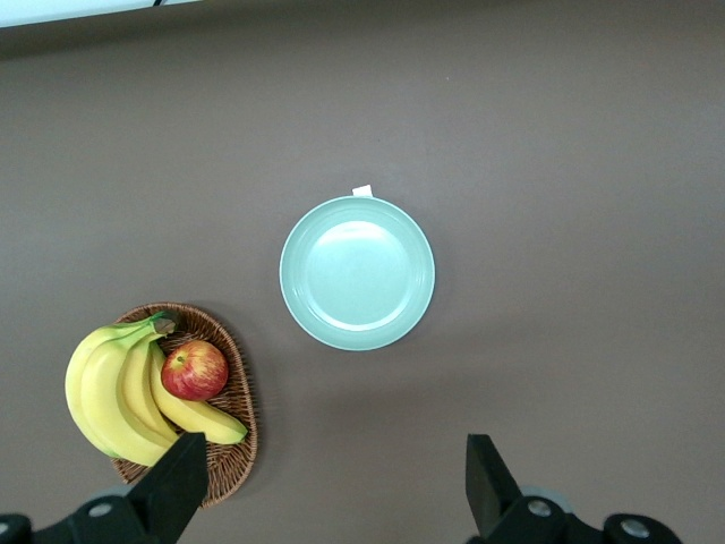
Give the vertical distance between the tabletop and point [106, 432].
It's 4.3 inches up.
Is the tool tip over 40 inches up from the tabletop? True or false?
False.
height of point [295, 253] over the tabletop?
Its height is 0.7 inches.
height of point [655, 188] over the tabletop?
Its height is 0.0 inches.
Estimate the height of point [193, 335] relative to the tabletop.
Its height is 0.7 inches.
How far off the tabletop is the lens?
The camera is at 22.9 inches.
